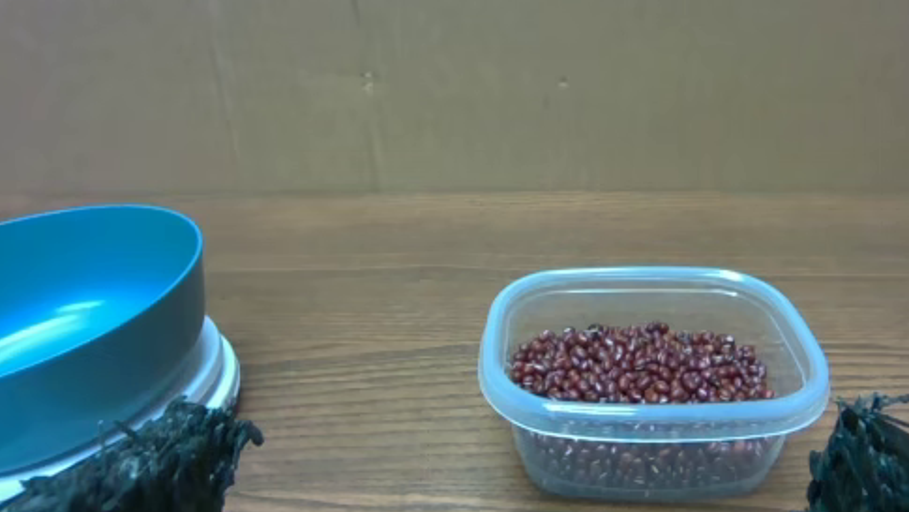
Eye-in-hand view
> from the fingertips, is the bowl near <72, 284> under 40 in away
Yes.
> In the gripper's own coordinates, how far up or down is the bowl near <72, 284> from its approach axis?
Down: 4.7 in.
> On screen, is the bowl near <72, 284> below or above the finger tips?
Above.
